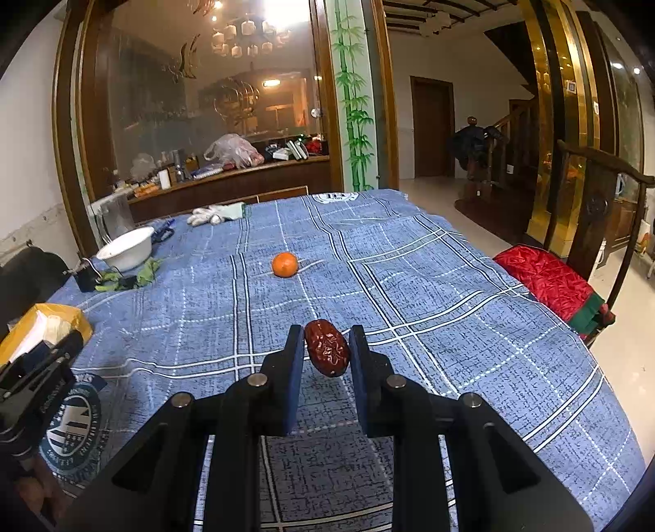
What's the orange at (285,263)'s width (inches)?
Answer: 1.4 inches
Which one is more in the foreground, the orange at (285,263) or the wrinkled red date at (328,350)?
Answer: The wrinkled red date
